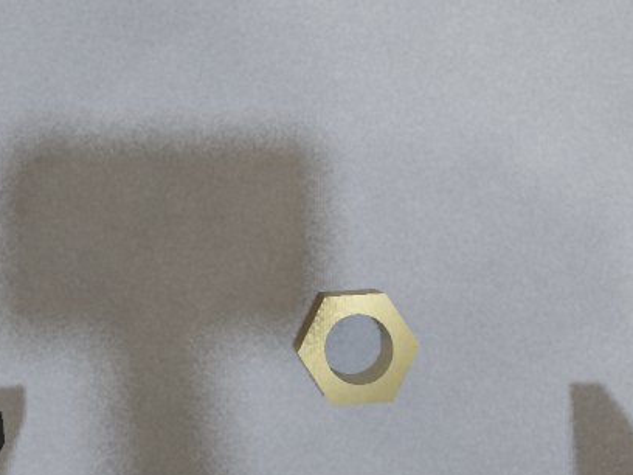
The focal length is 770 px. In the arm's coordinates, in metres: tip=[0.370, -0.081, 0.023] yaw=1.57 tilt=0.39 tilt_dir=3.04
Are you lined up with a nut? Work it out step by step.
Nut: pixel (387, 362)
Going straight down, the gripper lands at: (304, 391)
Gap right in the image ≈ 0.012 m
Gap up in the image ≈ 0.005 m
Image right, in the arm's axes = (cos(yaw), sin(yaw)) = (cos(1.57), sin(1.57)) = (0.001, 1.000)
Image up, in the arm's axes = (-sin(yaw), cos(yaw)) = (-1.000, 0.001)
Move = gap right · image right + gap up · image up = 0.012 · (0.001, 1.000) + 0.005 · (-1.000, 0.001) = (-0.005, 0.012) m
New position = tip + move = (0.370, -0.081) + (-0.005, 0.012) = (0.365, -0.069) m
Length of the move = √((-0.005)² + 0.012²) = 0.013 m
Lined up (within 0.02 m)? 0.013 < 0.02, so yes
